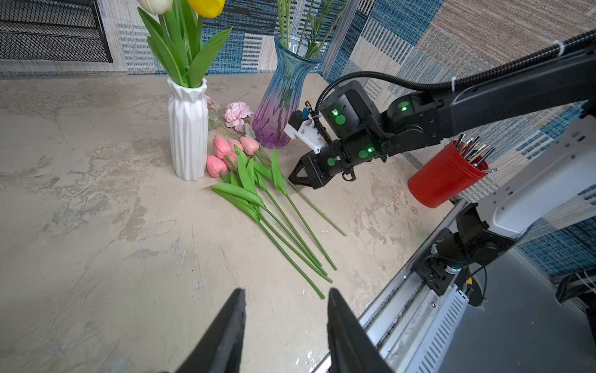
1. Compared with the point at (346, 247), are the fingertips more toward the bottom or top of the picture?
bottom
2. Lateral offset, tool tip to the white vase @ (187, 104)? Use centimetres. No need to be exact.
14 cm left
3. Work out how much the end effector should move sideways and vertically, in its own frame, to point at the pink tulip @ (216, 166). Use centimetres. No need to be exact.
14 cm left; 7 cm down
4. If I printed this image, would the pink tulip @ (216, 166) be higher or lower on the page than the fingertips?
higher
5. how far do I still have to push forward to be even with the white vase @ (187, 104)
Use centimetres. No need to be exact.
around 25 cm
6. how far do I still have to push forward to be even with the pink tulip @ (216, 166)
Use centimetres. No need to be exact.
around 31 cm
